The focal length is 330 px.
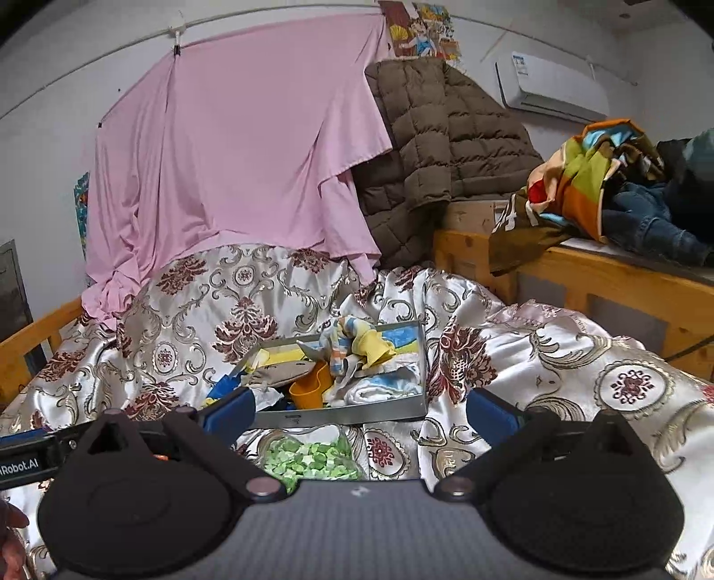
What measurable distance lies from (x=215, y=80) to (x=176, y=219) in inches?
22.81

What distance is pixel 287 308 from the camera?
756mm

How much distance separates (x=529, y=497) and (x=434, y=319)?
0.542 metres

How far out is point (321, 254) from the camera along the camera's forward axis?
918 mm

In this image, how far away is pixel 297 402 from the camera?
1.508 feet

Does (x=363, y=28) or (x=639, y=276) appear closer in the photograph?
(x=639, y=276)

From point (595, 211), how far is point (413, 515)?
1.592 feet

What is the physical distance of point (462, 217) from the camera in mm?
745

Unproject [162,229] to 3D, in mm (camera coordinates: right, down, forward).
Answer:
(-738, -298, 1043)

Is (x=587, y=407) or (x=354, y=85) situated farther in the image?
(x=354, y=85)

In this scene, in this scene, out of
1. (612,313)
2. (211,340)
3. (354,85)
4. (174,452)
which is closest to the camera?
(174,452)

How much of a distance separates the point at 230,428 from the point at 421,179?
745 millimetres

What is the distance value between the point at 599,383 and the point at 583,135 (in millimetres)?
414

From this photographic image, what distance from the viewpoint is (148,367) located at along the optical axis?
60.9 cm

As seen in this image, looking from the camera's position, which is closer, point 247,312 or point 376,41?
point 247,312

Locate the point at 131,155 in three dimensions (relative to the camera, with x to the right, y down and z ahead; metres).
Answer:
(-0.898, -0.606, 0.960)

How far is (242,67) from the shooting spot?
98.7 cm

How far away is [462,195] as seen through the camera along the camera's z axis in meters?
0.793

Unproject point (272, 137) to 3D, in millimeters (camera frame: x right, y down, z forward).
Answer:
(-329, -637, 1077)

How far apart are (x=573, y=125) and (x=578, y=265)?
173.2 cm

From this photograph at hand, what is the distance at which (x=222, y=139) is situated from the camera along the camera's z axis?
103.6 centimetres

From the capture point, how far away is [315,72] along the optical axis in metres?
1.048

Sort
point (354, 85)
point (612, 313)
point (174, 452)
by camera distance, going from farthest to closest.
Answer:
1. point (354, 85)
2. point (612, 313)
3. point (174, 452)
